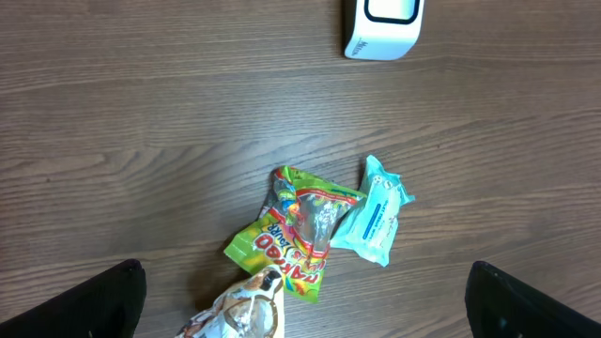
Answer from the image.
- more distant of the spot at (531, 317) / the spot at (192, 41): The spot at (192, 41)
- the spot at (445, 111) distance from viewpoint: 46.4 cm
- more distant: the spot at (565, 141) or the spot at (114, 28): The spot at (565, 141)
